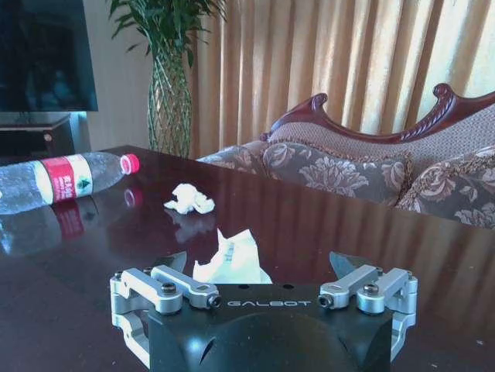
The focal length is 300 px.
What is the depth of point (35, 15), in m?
1.903
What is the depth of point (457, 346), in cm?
22.1
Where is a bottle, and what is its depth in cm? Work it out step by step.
Position in the image: (32, 185)
Endpoints: (63, 156), (71, 198)
Size in the image = √((71 − 63)² + (198 − 156)²) = 43 px
Actual size ≈ 6.1 cm
Distance from the camera = focal length × actual size ÷ size in the image = 300 × 6.1 ÷ 43 = 42.6 cm
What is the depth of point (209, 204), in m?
0.405
